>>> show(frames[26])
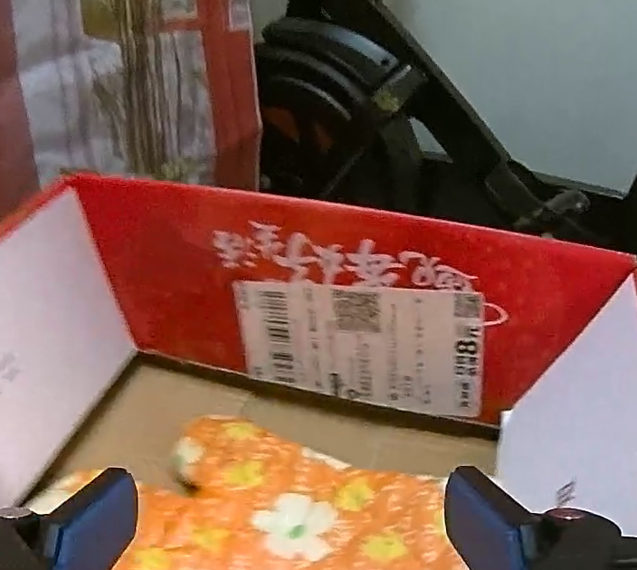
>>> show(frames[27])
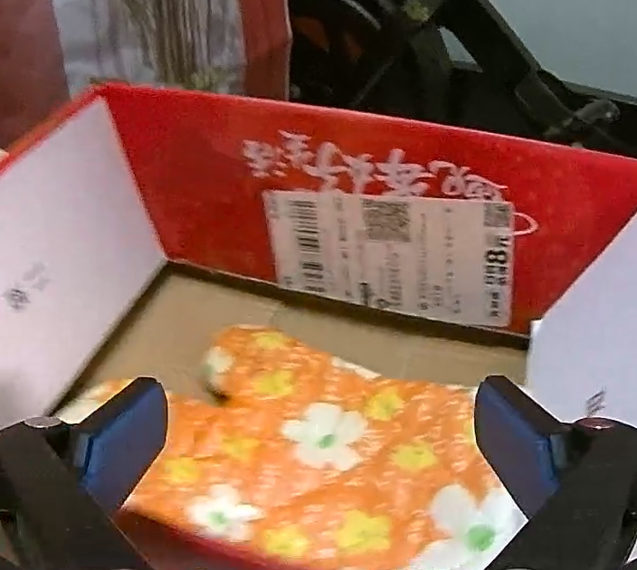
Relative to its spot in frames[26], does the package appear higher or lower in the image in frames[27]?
Higher
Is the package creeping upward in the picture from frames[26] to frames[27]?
Yes
